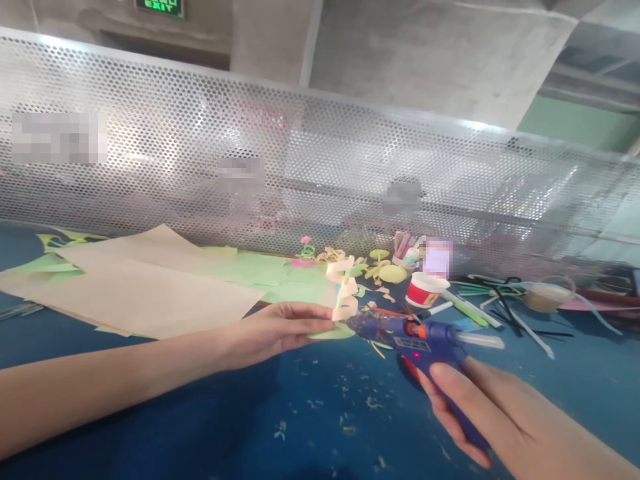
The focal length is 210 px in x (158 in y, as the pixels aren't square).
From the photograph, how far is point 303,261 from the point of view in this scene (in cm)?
54.8

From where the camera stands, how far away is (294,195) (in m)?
1.299

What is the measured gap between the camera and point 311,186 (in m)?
1.286

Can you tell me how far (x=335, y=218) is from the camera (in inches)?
51.92

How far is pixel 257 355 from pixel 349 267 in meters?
0.152

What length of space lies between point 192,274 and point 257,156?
1.121 meters

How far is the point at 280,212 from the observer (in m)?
1.293

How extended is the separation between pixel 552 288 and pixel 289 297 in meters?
0.617

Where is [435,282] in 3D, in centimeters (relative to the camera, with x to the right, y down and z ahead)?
(22.3, 10.9, 39.8)

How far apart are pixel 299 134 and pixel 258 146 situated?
0.253 metres

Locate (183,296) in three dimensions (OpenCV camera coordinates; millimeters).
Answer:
(-216, 119, 339)

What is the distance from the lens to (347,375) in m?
0.245

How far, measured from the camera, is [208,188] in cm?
133.8

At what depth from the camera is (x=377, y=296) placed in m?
0.440

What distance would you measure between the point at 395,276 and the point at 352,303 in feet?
0.937

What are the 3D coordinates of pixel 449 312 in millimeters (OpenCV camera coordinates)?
(268, 200, 426)

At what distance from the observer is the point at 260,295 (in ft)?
1.203
